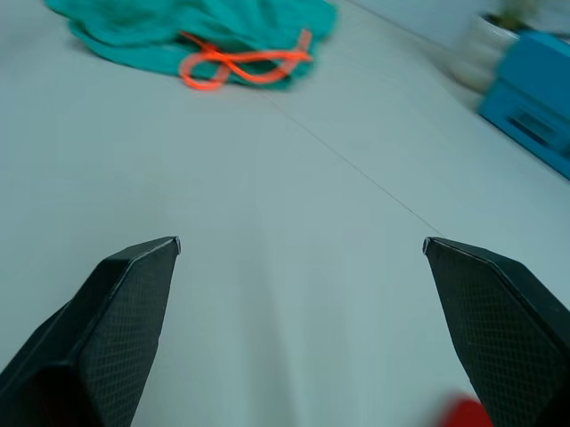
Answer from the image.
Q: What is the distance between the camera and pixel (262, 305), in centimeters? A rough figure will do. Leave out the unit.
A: 19
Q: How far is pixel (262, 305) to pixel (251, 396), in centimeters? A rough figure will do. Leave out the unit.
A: 5
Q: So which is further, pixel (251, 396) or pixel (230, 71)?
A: pixel (230, 71)
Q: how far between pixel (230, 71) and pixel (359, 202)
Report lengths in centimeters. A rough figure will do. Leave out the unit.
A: 20
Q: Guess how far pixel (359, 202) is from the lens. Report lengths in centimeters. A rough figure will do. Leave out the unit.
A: 26
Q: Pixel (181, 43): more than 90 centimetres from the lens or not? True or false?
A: False
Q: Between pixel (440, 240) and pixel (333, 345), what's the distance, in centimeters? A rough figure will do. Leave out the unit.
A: 10
